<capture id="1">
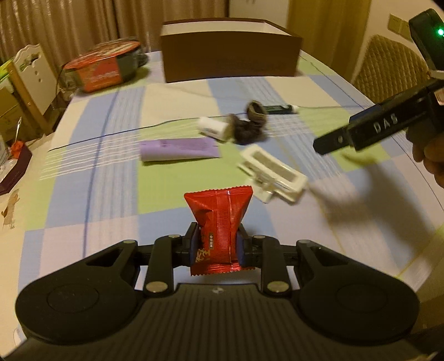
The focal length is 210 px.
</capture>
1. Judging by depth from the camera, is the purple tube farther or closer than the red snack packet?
farther
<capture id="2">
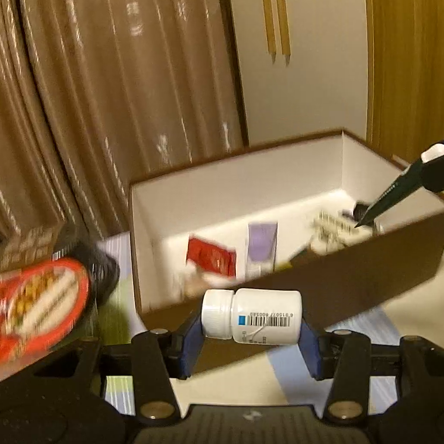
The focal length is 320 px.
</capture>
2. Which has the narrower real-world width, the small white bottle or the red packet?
the small white bottle
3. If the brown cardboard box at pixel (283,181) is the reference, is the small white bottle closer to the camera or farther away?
closer
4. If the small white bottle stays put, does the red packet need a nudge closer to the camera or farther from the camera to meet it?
closer
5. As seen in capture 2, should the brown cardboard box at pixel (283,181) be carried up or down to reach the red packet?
down
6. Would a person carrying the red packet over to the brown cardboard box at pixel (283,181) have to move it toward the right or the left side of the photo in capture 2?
right
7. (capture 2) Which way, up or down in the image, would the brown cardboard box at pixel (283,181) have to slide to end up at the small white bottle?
down
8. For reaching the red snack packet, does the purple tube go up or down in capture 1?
down
